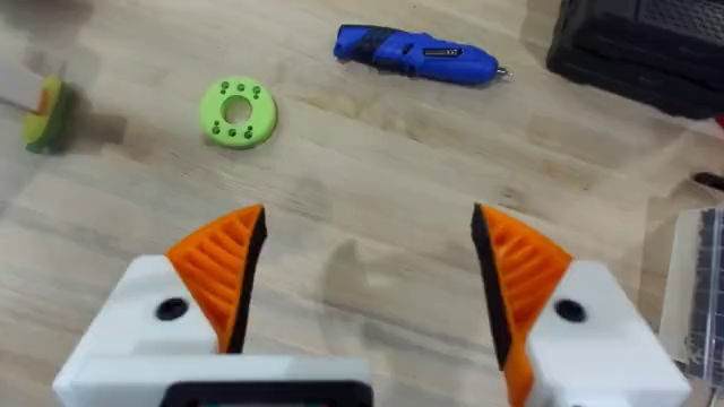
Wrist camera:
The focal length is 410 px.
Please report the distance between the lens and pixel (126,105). 51.4 cm
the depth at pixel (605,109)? 55.5 cm
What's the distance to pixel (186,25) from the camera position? 53.4 cm
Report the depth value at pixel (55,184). 49.5 cm
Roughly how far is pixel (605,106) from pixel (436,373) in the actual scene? 41.4 cm
